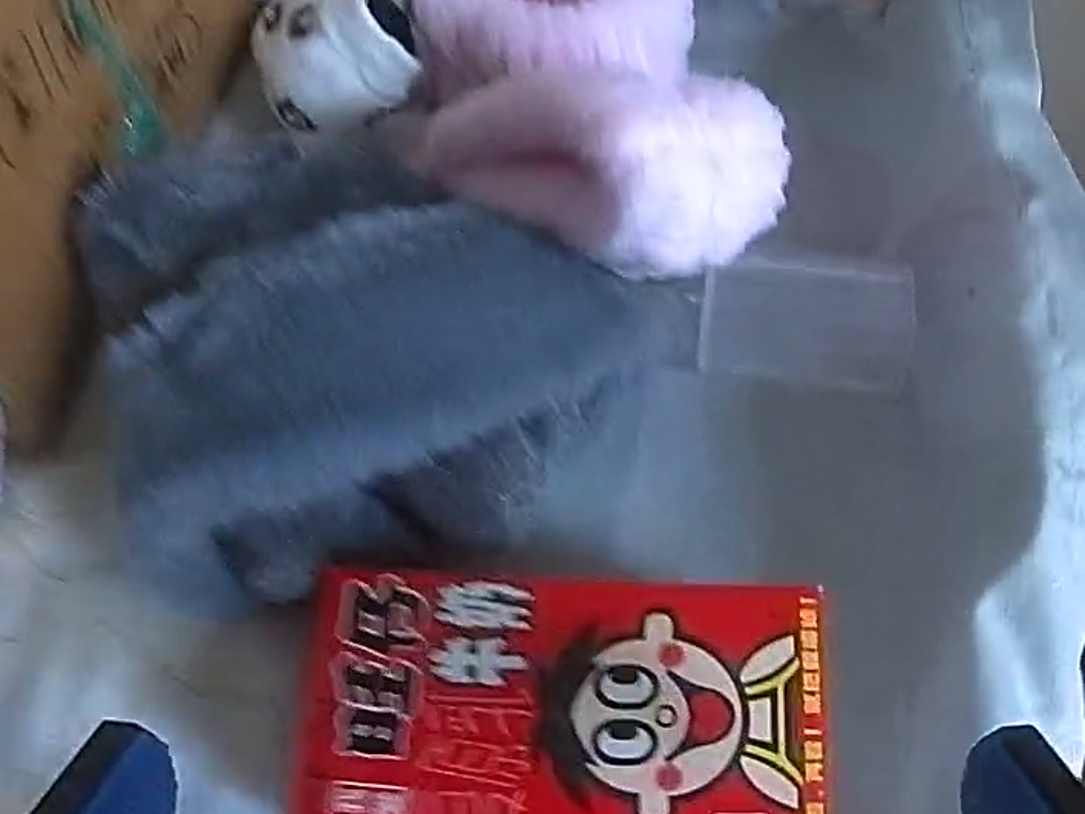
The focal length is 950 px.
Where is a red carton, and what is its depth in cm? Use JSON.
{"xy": [471, 716], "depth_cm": 14.5}
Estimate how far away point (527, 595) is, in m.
0.15
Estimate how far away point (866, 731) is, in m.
0.15
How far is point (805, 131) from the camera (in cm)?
22.2
